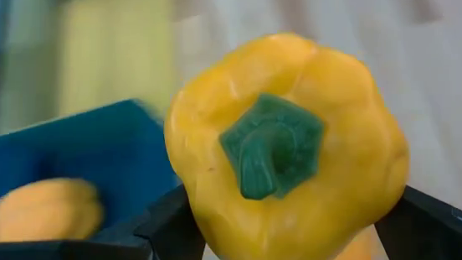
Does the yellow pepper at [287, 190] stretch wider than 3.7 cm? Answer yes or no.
Yes.
